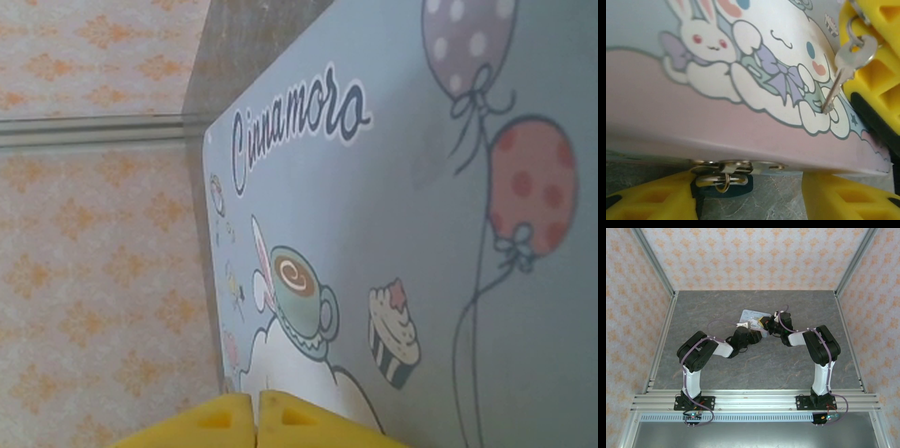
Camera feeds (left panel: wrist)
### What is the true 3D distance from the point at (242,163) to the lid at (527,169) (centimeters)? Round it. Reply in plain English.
I'd say 10 cm.

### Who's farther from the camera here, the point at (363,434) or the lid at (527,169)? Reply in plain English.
the point at (363,434)

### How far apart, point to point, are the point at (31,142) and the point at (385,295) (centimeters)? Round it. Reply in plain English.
~72 cm

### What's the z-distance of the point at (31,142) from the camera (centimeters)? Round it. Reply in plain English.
I'd say 68 cm.

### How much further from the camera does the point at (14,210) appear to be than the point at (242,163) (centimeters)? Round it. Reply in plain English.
53 cm farther.

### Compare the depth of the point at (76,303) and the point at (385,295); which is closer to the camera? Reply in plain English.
Going with the point at (385,295).

